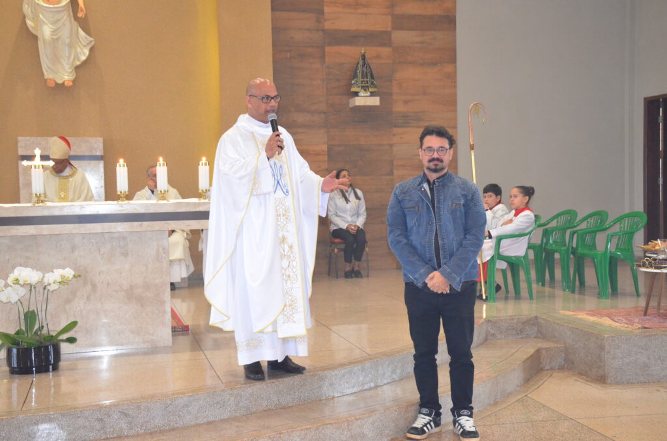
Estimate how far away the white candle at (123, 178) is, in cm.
483.6
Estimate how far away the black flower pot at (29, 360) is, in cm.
402.0
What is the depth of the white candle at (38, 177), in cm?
460.9
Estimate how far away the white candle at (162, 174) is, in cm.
482.8
